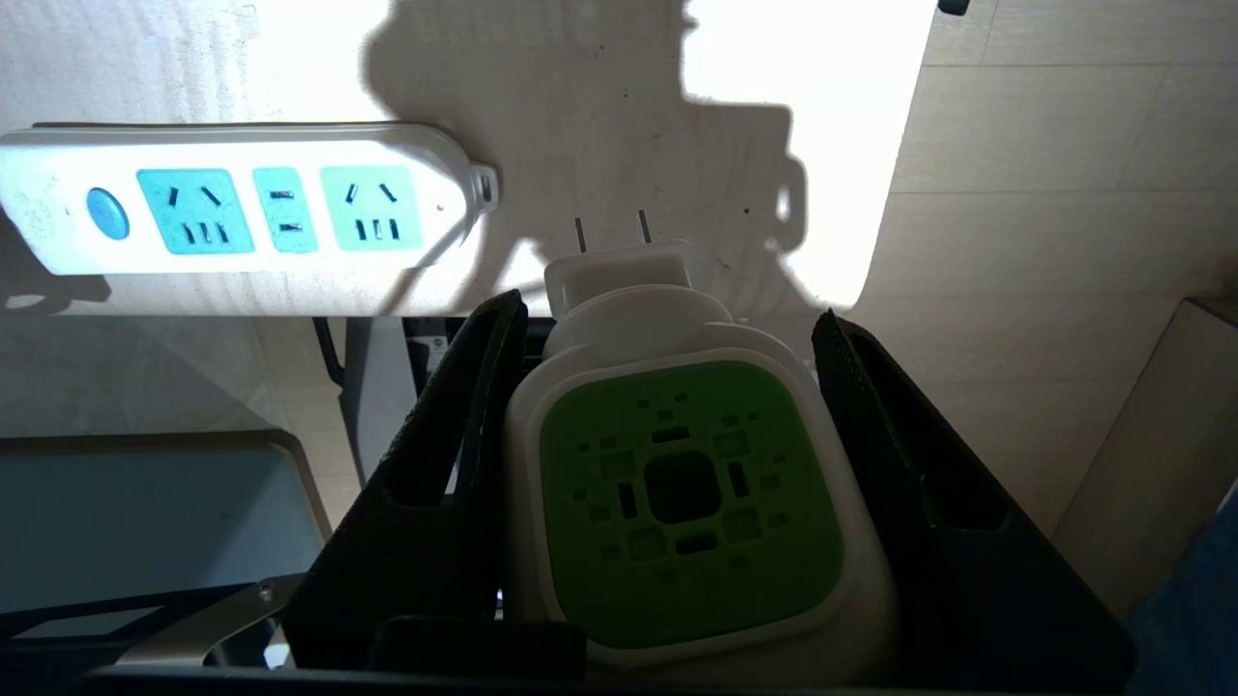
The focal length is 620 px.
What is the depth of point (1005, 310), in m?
1.17
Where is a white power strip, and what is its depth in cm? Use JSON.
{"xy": [243, 202], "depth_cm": 25.6}
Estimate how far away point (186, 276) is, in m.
0.28
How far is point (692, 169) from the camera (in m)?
0.27
